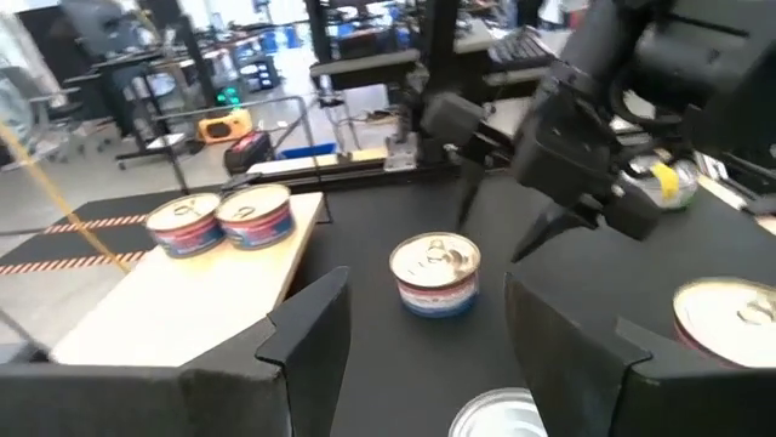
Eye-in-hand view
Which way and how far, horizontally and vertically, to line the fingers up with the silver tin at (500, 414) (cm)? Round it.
6 centimeters to the right, then 15 centimeters down
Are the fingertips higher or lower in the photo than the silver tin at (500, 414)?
higher
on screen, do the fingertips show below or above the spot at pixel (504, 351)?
above
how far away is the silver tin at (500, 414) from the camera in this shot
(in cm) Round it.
around 25 centimeters
